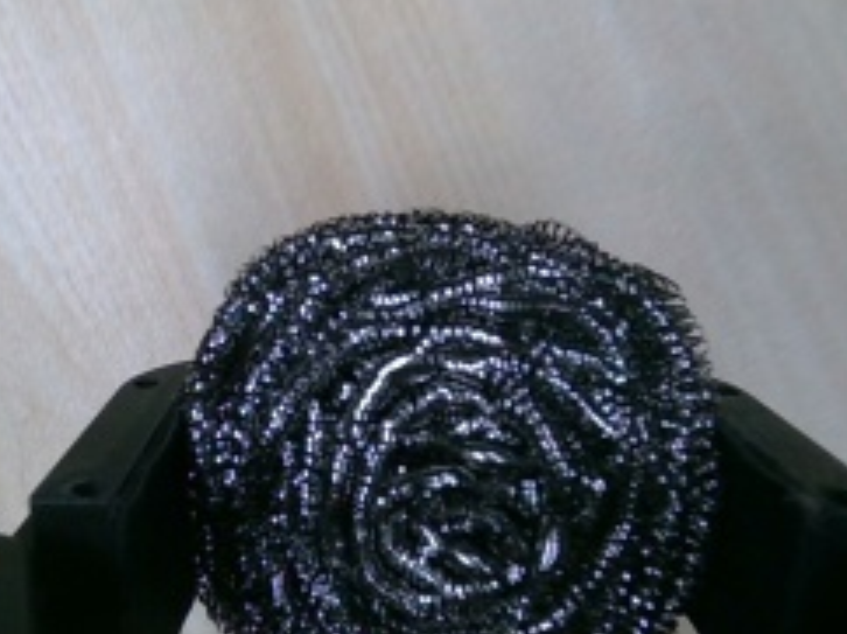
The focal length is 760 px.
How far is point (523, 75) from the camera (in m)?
0.127
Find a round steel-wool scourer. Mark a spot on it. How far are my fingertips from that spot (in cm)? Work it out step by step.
Where the fingertips would meet: pixel (409, 401), depth ~ 11.2 cm
Round steel-wool scourer: pixel (449, 401), depth ~ 6.8 cm
Forward = object depth - fingertip depth = 6.8 - 11.2 = -4.4 cm
Right of the fingertips ~ 0.0 cm
Down from the fingertips ~ -0.3 cm
Total distance = sqrt(forward**2 + right**2 + down**2) = sqrt((-4.4)**2 + 0.0**2 + (-0.3)**2) = 4.4 cm
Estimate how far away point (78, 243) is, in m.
0.132
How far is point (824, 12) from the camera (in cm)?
12.4
